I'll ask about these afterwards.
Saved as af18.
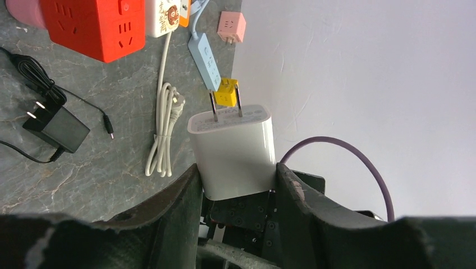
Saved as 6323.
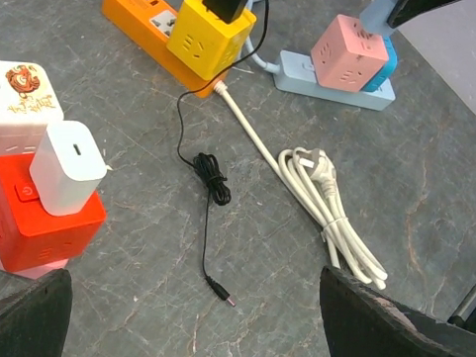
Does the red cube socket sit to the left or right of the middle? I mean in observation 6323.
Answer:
Left
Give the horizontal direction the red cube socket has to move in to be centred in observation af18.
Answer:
Right
